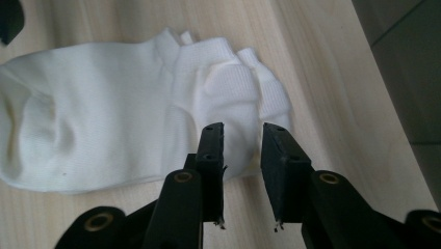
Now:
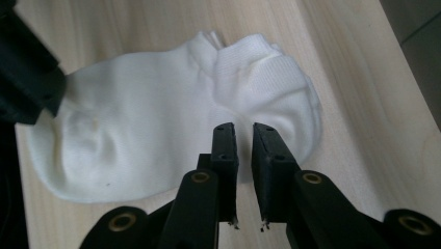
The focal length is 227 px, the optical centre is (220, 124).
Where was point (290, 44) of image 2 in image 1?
[263, 44]
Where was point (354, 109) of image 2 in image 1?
[324, 111]
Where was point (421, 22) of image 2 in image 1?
[387, 26]
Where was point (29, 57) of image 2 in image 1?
moved
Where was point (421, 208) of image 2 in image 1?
[385, 209]
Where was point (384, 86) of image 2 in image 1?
[354, 89]
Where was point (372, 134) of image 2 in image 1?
[341, 136]
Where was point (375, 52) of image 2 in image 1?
[347, 54]
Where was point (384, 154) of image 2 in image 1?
[351, 156]
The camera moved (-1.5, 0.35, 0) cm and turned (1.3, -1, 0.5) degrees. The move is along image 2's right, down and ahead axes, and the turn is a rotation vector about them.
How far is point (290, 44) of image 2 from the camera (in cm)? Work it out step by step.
Match in image 1: (263, 44)
Lens distortion: small
Without the rotation = (263, 44) rotated by (-1.3, 1, -0.5) degrees = (266, 49)
Shift in x = 266 − 290 = -24 px
Pixels from centre = 266 − 220 = 46 px
Depth = (focal length × move right − pixels from centre × move ahead) ÷ shift = (227 × (-1.5) − 46 × 0) ÷ (-24) = (-340.5 − 0) ÷ (-24) = -340.5 ÷ (-24) = 14.2 cm
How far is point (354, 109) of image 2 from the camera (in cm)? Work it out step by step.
Match in image 1: (324, 111)
Lens distortion: small
Without the rotation = (324, 111) rotated by (-1.3, 1, -0.5) degrees = (329, 115)
Shift in x = 329 − 354 = -25 px
Pixels from centre = 329 − 220 = 109 px
Depth = (focal length × move right − pixels from centre × move ahead) ÷ shift = (227 × (-1.5) − 109 × 0) ÷ (-25) = (-340.5 − 0) ÷ (-25) = -340.5 ÷ (-25) = 13.6 cm
